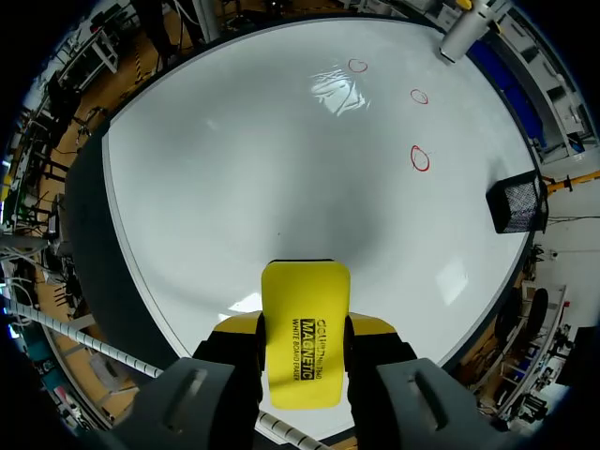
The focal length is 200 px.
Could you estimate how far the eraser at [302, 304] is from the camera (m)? Roughly 0.09 m from the viewpoint.
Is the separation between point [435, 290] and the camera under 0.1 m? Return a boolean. false
